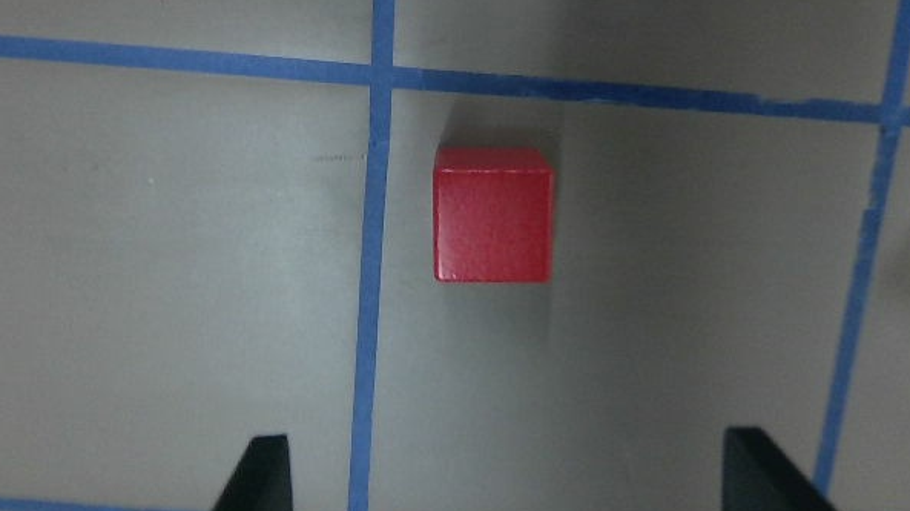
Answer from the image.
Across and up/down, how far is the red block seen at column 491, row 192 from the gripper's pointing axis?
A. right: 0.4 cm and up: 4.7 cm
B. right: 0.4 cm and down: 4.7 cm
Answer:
A. right: 0.4 cm and up: 4.7 cm
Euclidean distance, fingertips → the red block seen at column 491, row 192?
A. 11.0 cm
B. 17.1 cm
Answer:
A. 11.0 cm
